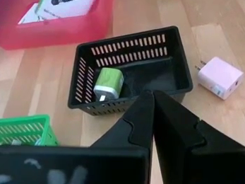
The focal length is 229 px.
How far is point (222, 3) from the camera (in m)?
0.417
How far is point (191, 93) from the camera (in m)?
0.316
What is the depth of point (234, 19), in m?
0.386
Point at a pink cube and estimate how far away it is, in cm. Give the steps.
Location: (221, 77)
Edge pixels: (210, 90), (228, 62)
Size in the image = √((228 − 210)² + (90 − 62)²) = 33 px
Physical size ≈ 4.4 cm
Distance = focal length × physical size / size in the image = 229 × 4.4 / 33 = 30.5 cm
